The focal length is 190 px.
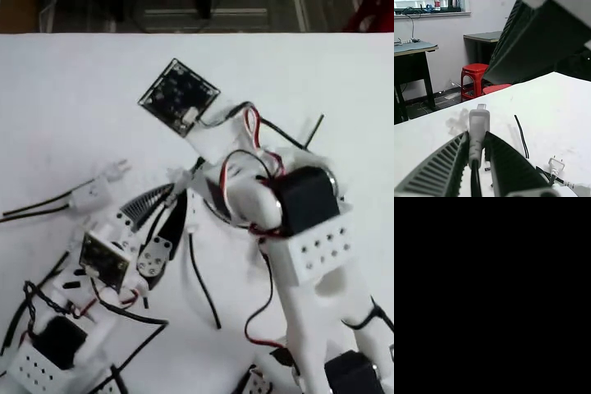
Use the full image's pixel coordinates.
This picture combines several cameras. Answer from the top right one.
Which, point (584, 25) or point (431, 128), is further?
point (431, 128)

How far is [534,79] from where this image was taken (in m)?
0.699

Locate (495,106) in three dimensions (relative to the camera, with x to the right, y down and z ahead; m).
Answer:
(0.009, 0.022, 0.515)

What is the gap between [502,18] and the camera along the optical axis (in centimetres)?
205.4

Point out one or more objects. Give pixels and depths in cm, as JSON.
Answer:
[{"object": "plug", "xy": [477, 124], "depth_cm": 12.6}]

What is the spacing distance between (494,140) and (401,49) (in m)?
1.362

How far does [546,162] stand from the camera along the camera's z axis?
322 mm

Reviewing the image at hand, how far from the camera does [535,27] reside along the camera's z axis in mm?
72

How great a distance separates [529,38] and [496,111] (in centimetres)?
41.3

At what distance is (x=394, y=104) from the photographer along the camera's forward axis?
1.220 metres

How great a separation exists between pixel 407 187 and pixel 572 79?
2.273 feet

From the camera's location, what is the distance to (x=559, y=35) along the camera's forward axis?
72mm

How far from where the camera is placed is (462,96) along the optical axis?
184.6 cm

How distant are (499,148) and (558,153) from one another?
26.9cm

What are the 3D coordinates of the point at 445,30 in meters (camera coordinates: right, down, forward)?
(-0.440, -0.638, 1.746)

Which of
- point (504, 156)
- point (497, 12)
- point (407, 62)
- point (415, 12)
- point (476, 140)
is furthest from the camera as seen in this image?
point (497, 12)

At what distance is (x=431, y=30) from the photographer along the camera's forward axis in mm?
1673

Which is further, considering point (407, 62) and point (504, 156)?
point (407, 62)
